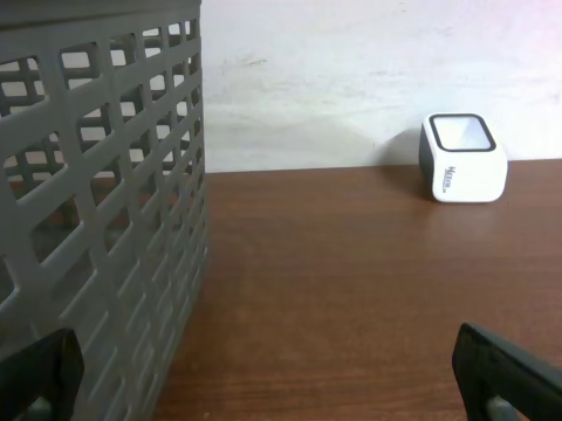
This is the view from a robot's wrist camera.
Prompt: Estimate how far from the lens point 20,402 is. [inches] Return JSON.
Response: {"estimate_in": 2.8}

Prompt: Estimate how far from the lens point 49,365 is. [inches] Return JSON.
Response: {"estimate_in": 3.1}

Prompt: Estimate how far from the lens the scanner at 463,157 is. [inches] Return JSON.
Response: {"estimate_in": 19.0}

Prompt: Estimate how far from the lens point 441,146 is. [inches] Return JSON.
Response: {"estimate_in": 19.7}

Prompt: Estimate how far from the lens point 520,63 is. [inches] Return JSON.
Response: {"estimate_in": 21.9}

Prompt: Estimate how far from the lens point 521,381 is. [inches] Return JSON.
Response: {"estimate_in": 2.8}

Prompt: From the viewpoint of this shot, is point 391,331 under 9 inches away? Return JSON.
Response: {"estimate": false}

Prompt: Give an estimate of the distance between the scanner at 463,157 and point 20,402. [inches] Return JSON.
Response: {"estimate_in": 20.0}

